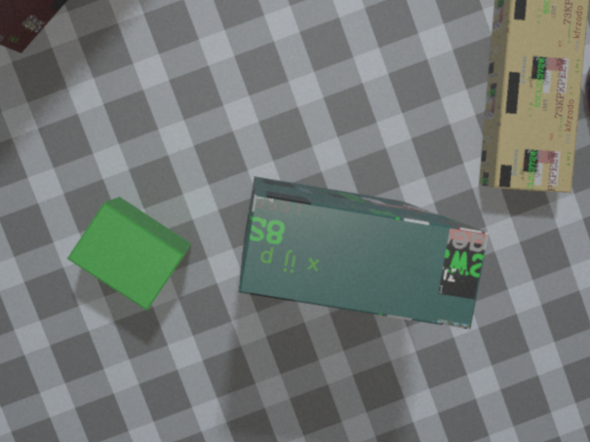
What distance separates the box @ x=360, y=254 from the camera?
32.7 cm
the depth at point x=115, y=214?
45.5 cm
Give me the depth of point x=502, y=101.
48.1 cm
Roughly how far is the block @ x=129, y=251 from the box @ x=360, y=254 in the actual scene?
17.1 cm
